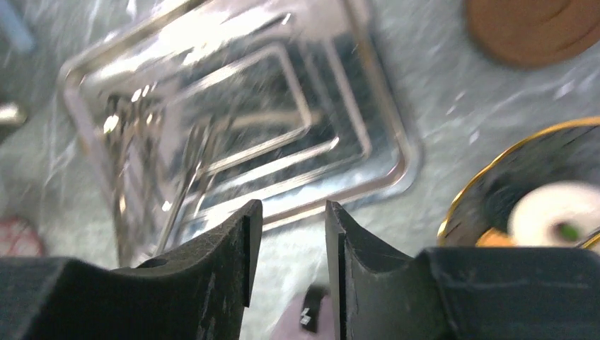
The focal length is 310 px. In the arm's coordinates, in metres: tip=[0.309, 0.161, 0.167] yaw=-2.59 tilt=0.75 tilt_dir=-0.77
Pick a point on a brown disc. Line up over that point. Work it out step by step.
Brown disc: pixel (534, 33)
Where the gripper would land: (337, 164)
Error right in the picture: about 0.157 m
Error up in the picture: about 0.110 m
Picture right, in the arm's axes = (cos(yaw), sin(yaw)) = (cos(-2.59), sin(-2.59)) = (-0.852, -0.524)
Picture up, in the arm's axes = (-sin(yaw), cos(yaw)) = (0.524, -0.852)
Move = error right * picture right + error up * picture up = 0.157 * (-0.852, -0.524) + 0.110 * (0.524, -0.852) = (-0.076, -0.176) m
Goal = tip + move = (0.309, 0.161) + (-0.076, -0.176) = (0.233, -0.015) m
Distance to move = sqrt((-0.076)^2 + (-0.176)^2) = 0.192 m
Lined up to begin with (within 0.02 m)? 0.192 >= 0.02, so no
